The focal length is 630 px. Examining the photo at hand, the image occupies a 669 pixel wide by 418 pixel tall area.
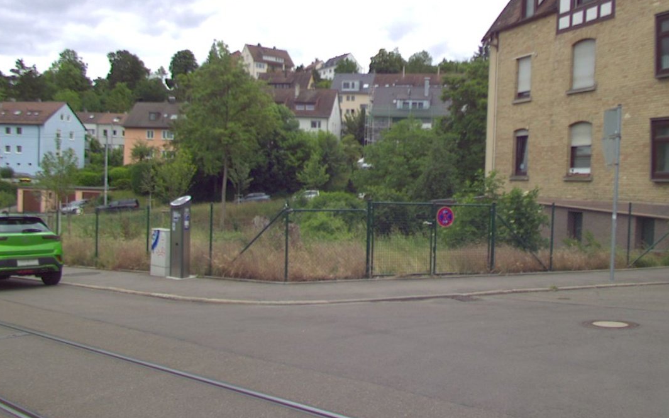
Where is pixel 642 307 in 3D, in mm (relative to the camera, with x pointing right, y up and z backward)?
(5013, -1560, -10138)

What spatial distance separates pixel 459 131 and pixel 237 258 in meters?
44.0

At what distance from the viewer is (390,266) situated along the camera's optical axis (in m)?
13.8

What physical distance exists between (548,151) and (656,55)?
5.73 metres

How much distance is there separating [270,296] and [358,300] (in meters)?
1.57

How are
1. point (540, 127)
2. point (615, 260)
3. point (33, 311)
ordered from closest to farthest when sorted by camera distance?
point (33, 311) < point (615, 260) < point (540, 127)

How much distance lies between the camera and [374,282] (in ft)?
41.8

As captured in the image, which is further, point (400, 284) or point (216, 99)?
point (216, 99)

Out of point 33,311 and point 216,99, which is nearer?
point 33,311

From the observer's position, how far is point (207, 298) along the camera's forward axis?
11.0 m

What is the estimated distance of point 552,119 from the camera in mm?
24083

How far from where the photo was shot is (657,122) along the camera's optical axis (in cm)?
1927

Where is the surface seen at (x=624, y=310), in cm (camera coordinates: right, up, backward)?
(459, -155, -985)

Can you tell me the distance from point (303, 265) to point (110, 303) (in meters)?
4.91

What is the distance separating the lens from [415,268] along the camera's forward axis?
14.2m

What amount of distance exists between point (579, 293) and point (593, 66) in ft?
41.9

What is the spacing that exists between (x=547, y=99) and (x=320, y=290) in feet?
53.2

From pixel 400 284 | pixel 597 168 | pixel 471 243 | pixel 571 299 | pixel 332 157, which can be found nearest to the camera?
pixel 571 299

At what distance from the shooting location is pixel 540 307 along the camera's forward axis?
33.9 ft

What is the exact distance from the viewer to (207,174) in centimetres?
6442

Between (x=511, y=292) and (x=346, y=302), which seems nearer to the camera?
(x=346, y=302)

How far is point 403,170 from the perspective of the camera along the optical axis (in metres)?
53.0

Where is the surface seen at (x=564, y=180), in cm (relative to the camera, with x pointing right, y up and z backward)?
(863, 105, -2335)
